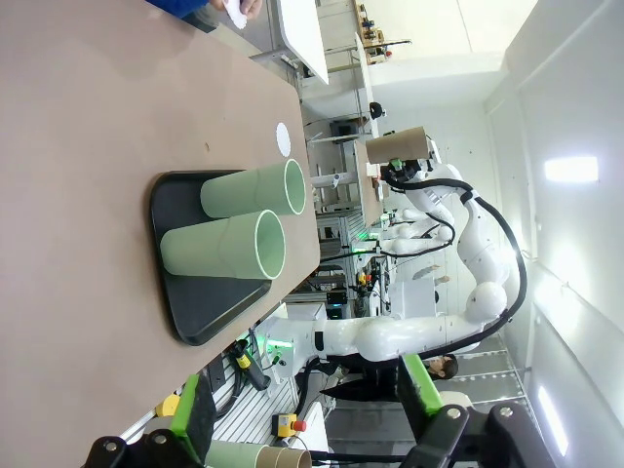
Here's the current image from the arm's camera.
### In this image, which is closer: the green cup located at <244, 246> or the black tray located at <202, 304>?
the green cup

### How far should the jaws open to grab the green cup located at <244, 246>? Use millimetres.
72mm

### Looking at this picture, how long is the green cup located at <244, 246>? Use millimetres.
169mm

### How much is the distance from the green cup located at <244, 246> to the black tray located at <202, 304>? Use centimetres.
20.2cm

